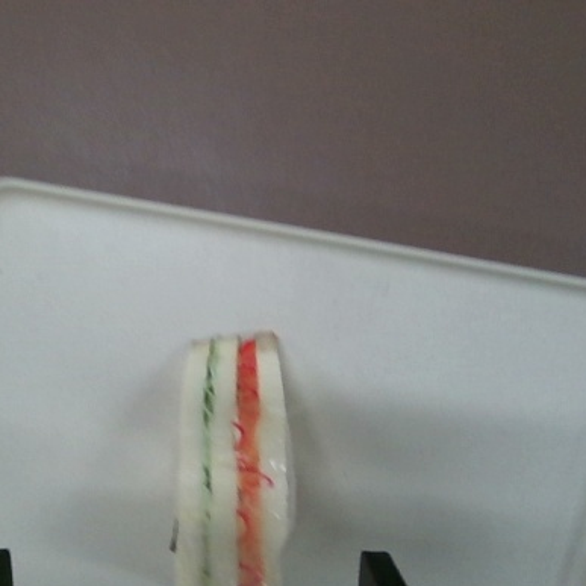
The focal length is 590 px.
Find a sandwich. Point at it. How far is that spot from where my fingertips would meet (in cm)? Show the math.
Where the fingertips would meet: pixel (190, 559), depth ≈ 16.3 cm
Sandwich: pixel (233, 485), depth ≈ 26.5 cm
Forward = object depth - fingertip depth = 26.5 - 16.3 = 10.2 cm
Right of the fingertips ≈ 1.2 cm
Down from the fingertips ≈ -0.1 cm
Distance = sqrt(forward^2 + right^2 + down^2) = sqrt(10.2^2 + 1.2^2 + (-0.1)^2) = 10.3 cm
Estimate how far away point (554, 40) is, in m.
0.289
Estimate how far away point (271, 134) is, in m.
0.303
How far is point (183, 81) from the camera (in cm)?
30.1
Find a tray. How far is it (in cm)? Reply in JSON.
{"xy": [459, 379], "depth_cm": 31.6}
